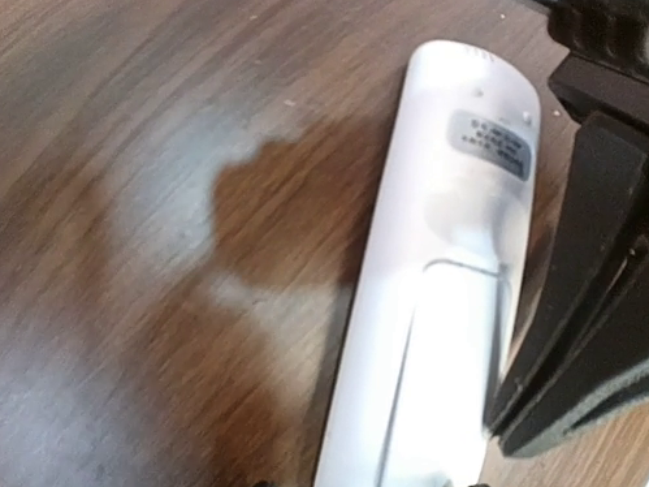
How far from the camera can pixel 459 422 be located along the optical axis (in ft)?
0.31

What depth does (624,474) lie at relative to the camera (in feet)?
0.45

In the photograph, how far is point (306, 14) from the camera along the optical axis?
0.401 ft

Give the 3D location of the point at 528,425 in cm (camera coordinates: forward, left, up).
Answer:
(8.5, -4.6, -4.1)

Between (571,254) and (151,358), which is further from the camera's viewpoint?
(151,358)

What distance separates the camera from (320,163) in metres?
0.12

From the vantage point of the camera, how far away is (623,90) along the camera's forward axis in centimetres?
7.3

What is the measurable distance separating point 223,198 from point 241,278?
21mm

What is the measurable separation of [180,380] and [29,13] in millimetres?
118

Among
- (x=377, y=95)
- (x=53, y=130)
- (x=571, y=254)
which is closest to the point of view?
(x=571, y=254)

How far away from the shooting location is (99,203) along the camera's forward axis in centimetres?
10.3

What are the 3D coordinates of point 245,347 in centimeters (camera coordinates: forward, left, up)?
(10.8, 2.0, -2.6)

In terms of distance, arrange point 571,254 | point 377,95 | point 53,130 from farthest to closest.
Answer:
point 377,95 > point 53,130 > point 571,254

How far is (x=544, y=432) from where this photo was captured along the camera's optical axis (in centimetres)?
8.1

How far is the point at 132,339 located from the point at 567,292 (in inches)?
4.01

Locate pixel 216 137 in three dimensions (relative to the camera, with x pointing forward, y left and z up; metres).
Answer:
(0.112, 0.029, 0.028)

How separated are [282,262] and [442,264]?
40mm

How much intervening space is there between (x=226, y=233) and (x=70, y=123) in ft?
0.18

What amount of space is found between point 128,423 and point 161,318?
0.03m

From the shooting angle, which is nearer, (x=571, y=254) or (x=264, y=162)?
(x=571, y=254)

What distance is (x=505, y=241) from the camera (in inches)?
4.11

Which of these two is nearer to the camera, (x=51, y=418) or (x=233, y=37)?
(x=51, y=418)

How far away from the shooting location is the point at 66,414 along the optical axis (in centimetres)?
9.4
